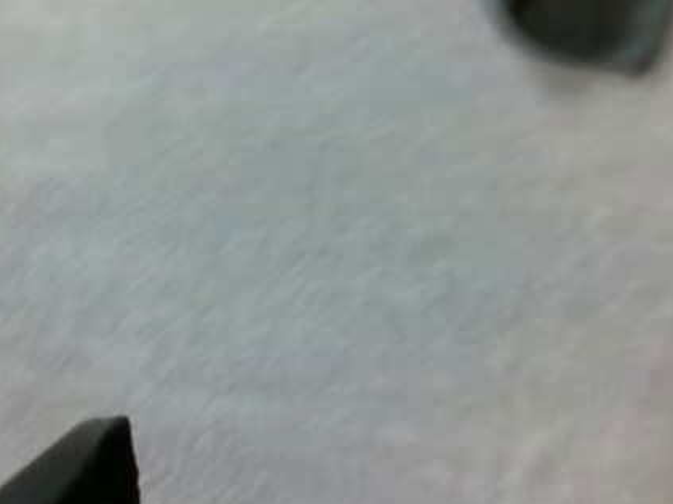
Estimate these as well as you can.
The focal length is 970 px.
Looking through the camera, the surface at (58, 309) is about 51.6 cm away.
The depth gap between the surface at (152, 421) and the farther surface at (23, 44) is 14.9 cm.
The nearer to the camera, of the surface at (243, 13) and the surface at (277, 407), is the surface at (277, 407).
From the surface at (277, 407) to the surface at (58, 309) it is 14.8 cm.
The surface at (566, 189) has a depth from the camera of 42.0 cm.
